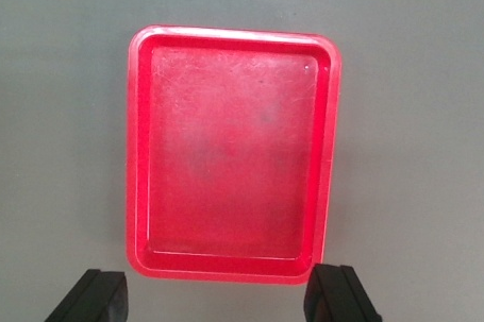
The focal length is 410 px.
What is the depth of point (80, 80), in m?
0.542
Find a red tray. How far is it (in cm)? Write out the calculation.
Position in the image: (233, 108)
Opposite edges: (223, 279), (236, 31)
Size in pixels = √((236 - 223)² + (279 - 31)²) = 248 px
Real size ≈ 32.9 cm
Distance = focal length · real size / size in pixels = 410 · 32.9 / 248 = 54.4 cm
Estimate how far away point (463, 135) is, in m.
0.557
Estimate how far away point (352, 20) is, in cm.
53.1
